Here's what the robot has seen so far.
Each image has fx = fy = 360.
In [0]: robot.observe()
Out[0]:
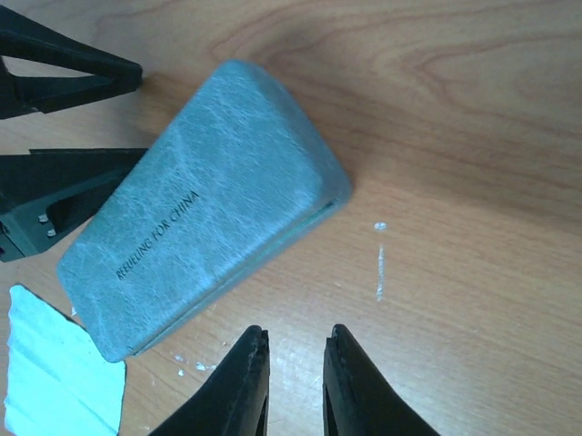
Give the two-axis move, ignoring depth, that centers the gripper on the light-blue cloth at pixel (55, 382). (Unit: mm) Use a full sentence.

In the wrist camera view, aligning the jaws with the light-blue cloth at pixel (55, 382) takes a move of 183 millimetres left and 164 millimetres down.

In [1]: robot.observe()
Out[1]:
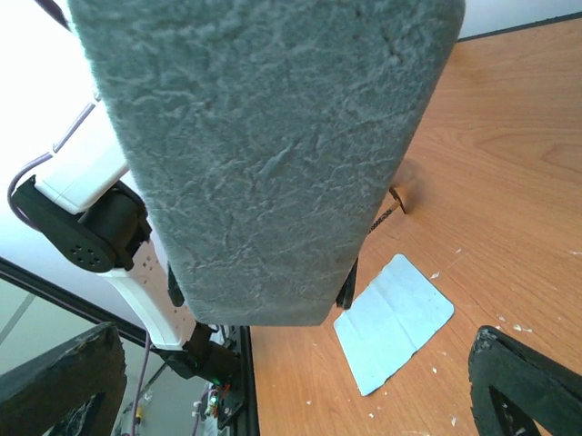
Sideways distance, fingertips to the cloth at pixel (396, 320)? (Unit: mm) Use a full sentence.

Taken left-right from the claw, the cloth at pixel (396, 320) is located 118 millimetres right.

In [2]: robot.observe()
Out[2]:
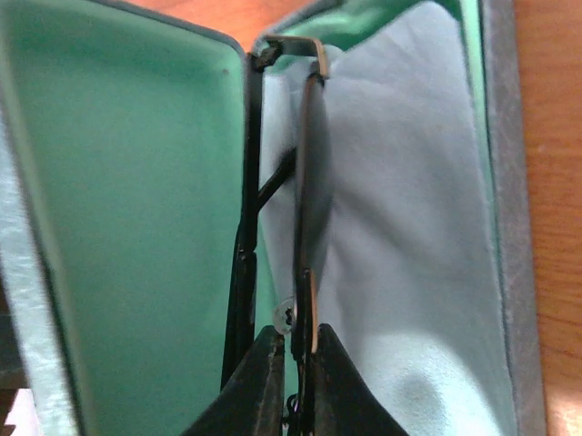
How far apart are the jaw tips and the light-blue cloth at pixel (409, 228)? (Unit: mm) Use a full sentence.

Distance from the claw tips to the light-blue cloth at pixel (409, 228) is estimated at 42 millimetres.

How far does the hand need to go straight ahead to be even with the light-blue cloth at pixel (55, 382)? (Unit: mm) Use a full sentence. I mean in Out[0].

The approach-axis offset between the TCP and the light-blue cloth at pixel (55, 382) is 106 millimetres.

